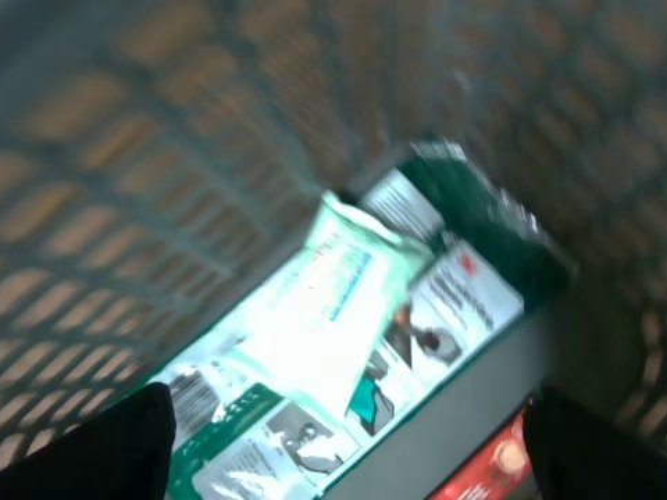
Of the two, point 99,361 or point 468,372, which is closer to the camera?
point 99,361

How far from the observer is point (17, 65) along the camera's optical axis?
0.119 m

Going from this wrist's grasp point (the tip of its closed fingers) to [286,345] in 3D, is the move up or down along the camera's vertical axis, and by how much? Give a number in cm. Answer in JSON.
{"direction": "down", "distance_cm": 2.8}

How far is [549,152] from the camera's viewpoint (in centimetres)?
25.2

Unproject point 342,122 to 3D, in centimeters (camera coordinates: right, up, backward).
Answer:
(0.5, 7.3, -25.8)

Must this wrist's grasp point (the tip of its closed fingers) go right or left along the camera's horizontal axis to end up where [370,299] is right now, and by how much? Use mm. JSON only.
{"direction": "right", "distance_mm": 22}

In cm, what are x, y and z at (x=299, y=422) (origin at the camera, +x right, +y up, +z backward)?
(-2.2, -11.2, -29.3)

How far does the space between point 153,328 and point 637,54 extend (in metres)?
0.283

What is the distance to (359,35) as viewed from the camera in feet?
0.682

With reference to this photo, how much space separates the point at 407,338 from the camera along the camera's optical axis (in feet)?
0.976

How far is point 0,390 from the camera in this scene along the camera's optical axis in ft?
0.706

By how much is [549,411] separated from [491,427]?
232 millimetres

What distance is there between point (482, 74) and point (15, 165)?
22.2cm

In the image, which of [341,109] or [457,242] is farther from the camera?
[457,242]

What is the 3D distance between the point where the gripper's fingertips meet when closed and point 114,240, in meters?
0.142

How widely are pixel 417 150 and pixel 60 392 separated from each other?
272 mm

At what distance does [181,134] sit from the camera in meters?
0.176

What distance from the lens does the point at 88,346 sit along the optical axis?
0.242 metres

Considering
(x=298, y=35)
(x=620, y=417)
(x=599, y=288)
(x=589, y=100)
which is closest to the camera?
(x=298, y=35)

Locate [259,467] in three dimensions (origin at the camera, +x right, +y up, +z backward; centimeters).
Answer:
(-4.8, -14.0, -29.0)

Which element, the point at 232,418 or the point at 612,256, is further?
the point at 232,418

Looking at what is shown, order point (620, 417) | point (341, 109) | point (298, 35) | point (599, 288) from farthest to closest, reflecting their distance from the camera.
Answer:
point (599, 288) > point (620, 417) > point (341, 109) > point (298, 35)

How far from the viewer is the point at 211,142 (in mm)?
191

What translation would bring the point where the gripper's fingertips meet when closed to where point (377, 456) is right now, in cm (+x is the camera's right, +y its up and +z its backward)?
(2.7, -10.1, -19.7)

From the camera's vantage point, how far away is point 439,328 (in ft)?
0.975

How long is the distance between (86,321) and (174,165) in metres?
0.097

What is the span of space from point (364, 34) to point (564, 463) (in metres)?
0.193
